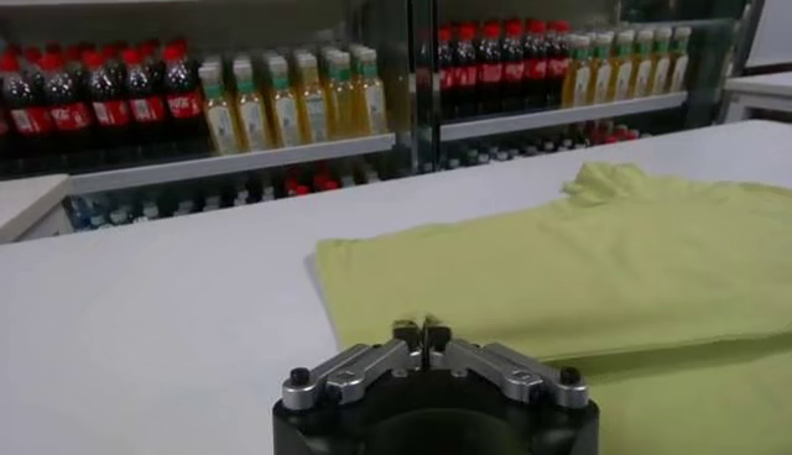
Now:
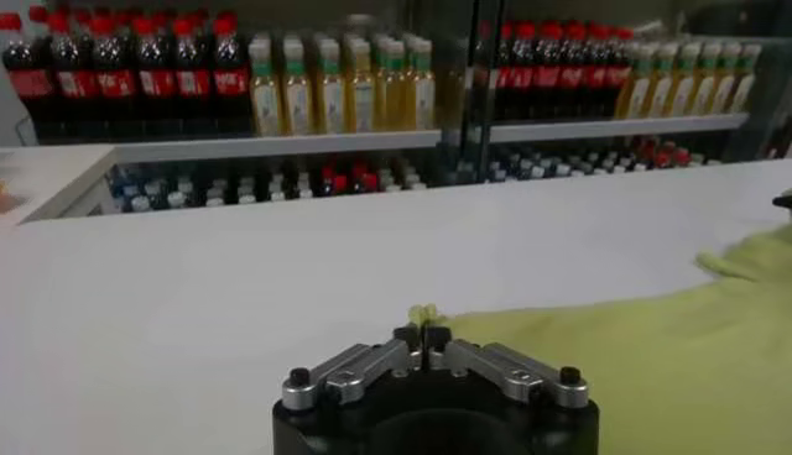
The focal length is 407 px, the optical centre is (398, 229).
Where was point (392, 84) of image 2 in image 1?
[343, 94]
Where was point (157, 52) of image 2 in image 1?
[109, 83]
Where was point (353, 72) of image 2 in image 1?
[303, 85]
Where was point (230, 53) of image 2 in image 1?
[181, 78]
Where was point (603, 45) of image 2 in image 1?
[542, 38]
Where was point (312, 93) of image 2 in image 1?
[265, 109]
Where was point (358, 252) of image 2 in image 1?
[289, 245]
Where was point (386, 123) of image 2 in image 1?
[341, 131]
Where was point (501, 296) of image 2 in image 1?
[415, 268]
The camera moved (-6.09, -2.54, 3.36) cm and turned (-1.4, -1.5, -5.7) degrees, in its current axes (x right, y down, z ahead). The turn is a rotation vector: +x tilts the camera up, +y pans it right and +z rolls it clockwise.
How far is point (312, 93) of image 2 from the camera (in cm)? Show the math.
In image 1: (265, 109)
Lens distortion: small
With the camera's turn undone = (265, 109) rotated by (1.4, 1.5, 5.7) degrees = (289, 87)
Disparity in x = 289 − 312 = -23 px
Pixels from centre = 289 − 398 = -109 px
Depth = (focal length × move right − pixels from centre × move ahead) / disparity = (407 × (-6.09) − (-109) × 3.36) / (-23) = (-2478.63 − (-366.24)) / (-23) = -2112.39 / (-23) = 91.8 cm
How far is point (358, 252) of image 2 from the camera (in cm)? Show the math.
In image 1: (289, 245)
Lens distortion: small
With the camera's turn undone = (289, 245) rotated by (1.4, 1.5, 5.7) degrees = (300, 225)
Disparity in x = 300 − 358 = -58 px
Pixels from centre = 300 − 398 = -98 px
Depth = (focal length × move right − pixels from centre × move ahead) / disparity = (407 × (-6.09) − (-98) × 3.36) / (-58) = (-2478.63 − (-329.28)) / (-58) = -2149.35 / (-58) = 37.1 cm
